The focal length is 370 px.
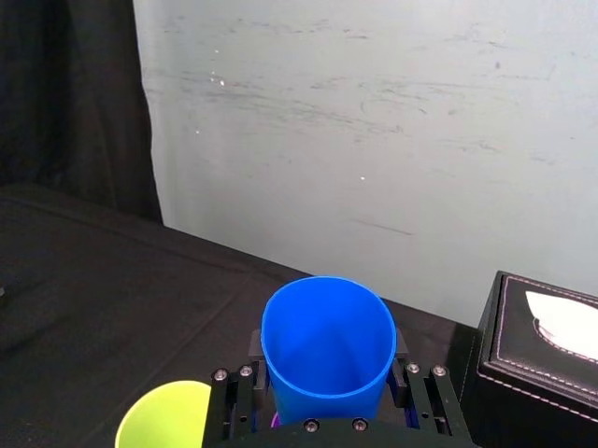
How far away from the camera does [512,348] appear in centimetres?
25.7

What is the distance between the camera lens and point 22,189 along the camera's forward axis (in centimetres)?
69.8

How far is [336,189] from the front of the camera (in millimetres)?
711

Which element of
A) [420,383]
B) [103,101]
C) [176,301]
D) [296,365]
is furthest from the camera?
[103,101]

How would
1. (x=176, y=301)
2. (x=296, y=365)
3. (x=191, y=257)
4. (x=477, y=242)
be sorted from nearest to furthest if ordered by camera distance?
(x=296, y=365), (x=176, y=301), (x=191, y=257), (x=477, y=242)

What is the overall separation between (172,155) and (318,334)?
815 mm

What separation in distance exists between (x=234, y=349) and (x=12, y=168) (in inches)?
25.23

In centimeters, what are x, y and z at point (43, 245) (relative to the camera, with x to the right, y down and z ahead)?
(-37.9, 2.2, 53.3)

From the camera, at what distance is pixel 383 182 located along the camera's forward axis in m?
0.66

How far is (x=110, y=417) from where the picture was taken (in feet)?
1.00

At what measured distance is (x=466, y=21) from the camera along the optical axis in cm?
49.9

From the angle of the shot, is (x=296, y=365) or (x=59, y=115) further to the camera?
(x=59, y=115)

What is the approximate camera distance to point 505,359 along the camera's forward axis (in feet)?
0.82

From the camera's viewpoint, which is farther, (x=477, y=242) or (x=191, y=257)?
(x=477, y=242)

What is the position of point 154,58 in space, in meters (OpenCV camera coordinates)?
(-0.323, -0.375, 0.797)

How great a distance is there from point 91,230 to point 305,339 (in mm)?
514

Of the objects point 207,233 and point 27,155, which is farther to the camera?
point 207,233

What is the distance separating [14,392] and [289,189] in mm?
548

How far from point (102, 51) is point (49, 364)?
607 millimetres

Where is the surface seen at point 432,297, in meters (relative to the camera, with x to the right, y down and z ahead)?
(0.250, 0.130, 0.708)

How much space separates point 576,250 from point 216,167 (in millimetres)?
699

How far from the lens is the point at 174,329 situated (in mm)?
396

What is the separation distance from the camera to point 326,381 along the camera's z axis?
198 mm
